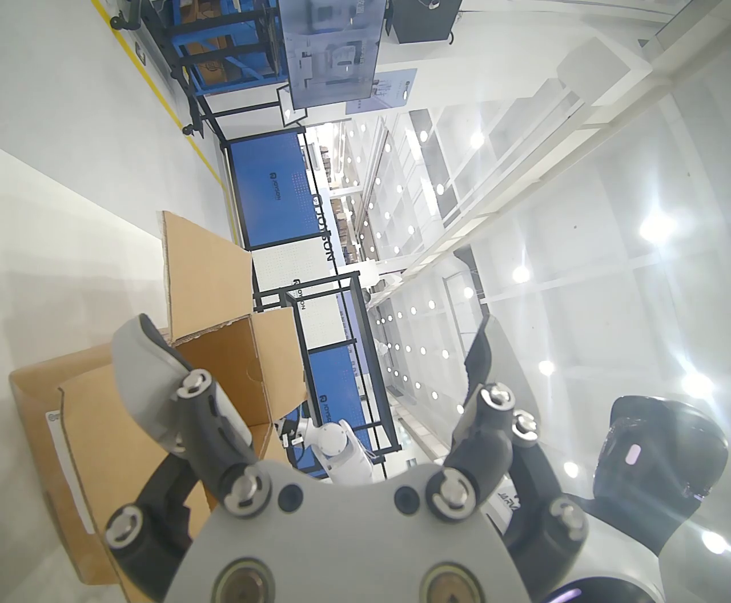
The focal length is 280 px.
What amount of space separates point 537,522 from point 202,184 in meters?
3.08

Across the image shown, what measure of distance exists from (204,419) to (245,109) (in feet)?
13.09

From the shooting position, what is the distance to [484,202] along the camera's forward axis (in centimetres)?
457.9

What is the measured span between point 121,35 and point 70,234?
7.377ft

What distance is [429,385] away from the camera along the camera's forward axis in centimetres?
634.5

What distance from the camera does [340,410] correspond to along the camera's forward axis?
3.19 metres

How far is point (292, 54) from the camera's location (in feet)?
6.71

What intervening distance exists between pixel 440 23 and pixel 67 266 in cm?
378.6

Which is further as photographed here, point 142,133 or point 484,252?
point 484,252

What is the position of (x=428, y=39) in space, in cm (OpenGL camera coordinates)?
(84.7, 287.6, -276.7)

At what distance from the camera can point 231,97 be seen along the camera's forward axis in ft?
9.84

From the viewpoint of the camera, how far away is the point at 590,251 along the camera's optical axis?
12.266 feet

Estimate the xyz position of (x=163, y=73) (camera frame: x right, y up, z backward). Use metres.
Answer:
(-1.494, 1.866, -2.028)

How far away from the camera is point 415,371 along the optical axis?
673.0 cm

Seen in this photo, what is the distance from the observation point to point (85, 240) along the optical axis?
1.151 feet

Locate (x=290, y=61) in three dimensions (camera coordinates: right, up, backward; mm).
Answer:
(-475, 1969, -2099)

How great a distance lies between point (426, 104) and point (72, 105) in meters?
3.79

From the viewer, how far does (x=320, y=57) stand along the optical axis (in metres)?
2.14

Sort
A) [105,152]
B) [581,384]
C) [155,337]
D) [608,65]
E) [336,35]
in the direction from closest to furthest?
[155,337]
[105,152]
[336,35]
[608,65]
[581,384]

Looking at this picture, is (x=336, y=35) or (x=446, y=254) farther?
(x=446, y=254)

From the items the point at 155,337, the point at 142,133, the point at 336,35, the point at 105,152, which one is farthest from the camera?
the point at 336,35

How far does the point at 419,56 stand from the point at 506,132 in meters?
2.09

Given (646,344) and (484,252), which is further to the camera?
(484,252)
